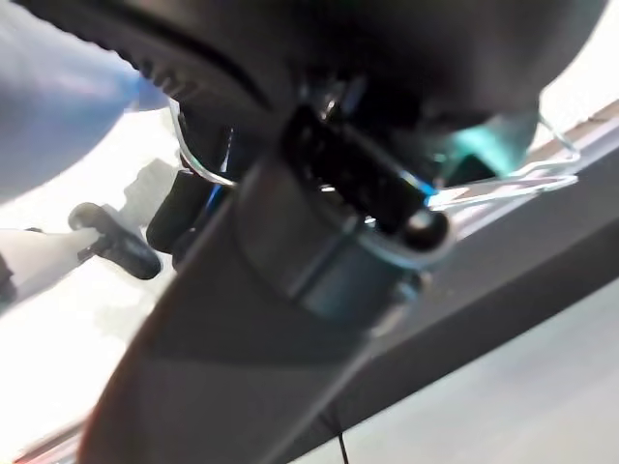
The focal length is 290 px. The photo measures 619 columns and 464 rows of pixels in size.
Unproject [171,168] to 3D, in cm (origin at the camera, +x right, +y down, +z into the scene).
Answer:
(-22.7, -12.6, 46.5)

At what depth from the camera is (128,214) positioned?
0.484 metres

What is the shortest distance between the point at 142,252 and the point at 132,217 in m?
0.063

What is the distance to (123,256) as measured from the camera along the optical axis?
49.4 cm

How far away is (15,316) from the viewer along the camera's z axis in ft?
1.726

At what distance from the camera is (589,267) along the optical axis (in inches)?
19.46

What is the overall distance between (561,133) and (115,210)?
0.765m

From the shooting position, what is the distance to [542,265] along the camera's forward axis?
0.483m

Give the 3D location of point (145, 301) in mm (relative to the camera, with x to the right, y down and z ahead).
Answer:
(-314, 100, 544)

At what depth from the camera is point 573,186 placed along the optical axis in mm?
432

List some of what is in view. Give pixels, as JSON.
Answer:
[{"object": "thin wire handle", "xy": [542, 162]}]

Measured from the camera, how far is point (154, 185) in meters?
0.472

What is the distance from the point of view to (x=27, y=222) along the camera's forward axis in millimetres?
475

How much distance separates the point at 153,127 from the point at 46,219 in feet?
0.799
